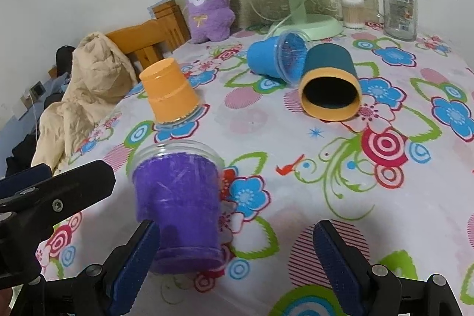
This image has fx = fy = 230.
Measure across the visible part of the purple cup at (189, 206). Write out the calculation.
Real size ≈ 6.0 cm
Opposite edges: (136, 215), (221, 201)
Size in pixels = √((221 − 136)² + (215 − 201)²) = 86 px
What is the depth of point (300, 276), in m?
0.138
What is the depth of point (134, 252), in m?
0.083
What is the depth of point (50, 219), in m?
0.064
